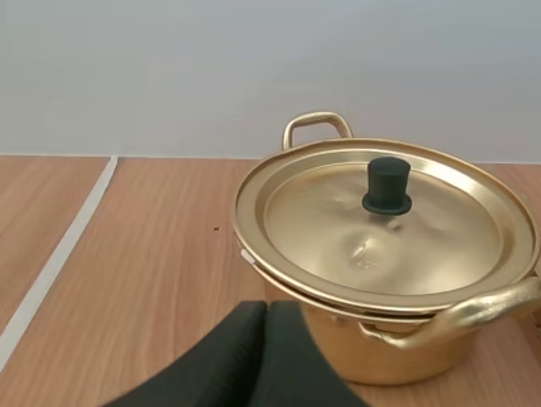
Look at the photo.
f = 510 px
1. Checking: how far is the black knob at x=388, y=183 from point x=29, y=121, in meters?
~0.363 meters
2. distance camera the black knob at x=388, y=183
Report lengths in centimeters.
~26.8 centimeters
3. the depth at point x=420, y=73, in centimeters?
~44.5 centimeters
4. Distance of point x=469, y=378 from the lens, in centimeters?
~27.4 centimeters
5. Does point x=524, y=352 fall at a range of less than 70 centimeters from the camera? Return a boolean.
true
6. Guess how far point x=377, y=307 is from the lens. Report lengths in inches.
~8.6 inches
